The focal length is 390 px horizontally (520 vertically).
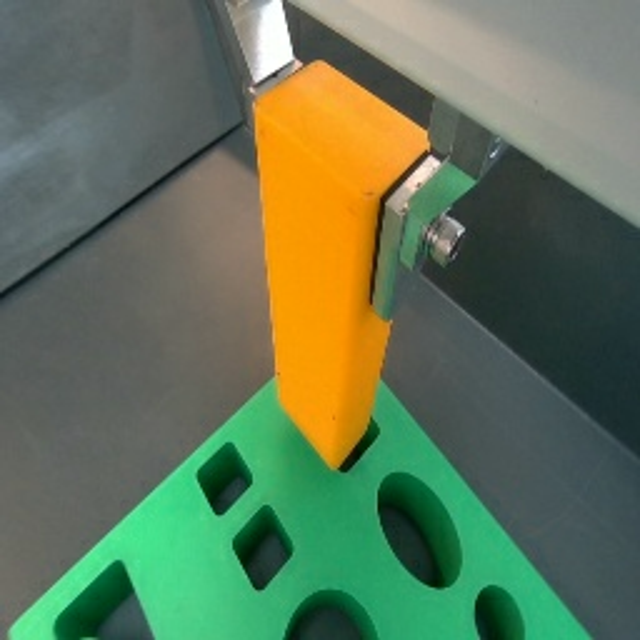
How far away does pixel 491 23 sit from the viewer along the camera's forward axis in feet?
0.221

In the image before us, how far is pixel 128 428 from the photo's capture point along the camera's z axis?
29.7cm

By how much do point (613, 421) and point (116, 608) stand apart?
1.204 ft

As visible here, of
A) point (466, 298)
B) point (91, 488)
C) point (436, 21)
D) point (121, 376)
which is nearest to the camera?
point (436, 21)

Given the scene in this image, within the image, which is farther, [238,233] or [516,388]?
[238,233]

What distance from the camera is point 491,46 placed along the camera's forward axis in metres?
0.069

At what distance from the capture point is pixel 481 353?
1.103 feet

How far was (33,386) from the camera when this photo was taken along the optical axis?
0.311 meters

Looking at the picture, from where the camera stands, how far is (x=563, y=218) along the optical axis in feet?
0.910

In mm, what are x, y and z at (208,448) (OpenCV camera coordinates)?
(-65, 60, 243)

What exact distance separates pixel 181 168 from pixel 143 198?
0.049 meters

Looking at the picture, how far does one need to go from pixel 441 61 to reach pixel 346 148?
0.131ft

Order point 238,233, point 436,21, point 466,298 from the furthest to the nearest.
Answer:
1. point 238,233
2. point 466,298
3. point 436,21

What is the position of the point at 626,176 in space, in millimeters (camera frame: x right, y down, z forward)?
(49, -17, 61)

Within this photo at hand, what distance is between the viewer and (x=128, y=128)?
1.316 ft

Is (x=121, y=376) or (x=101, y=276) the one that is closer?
(x=121, y=376)

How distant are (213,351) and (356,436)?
0.528 ft

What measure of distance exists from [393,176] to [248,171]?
35.2cm

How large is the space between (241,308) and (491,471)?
22.7cm

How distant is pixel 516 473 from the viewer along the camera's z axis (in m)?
0.290

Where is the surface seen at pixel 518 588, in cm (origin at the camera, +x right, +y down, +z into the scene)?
(11.3, 11.1, 21.2)

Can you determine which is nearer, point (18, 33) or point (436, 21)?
point (436, 21)

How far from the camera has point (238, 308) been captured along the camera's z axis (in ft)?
1.149
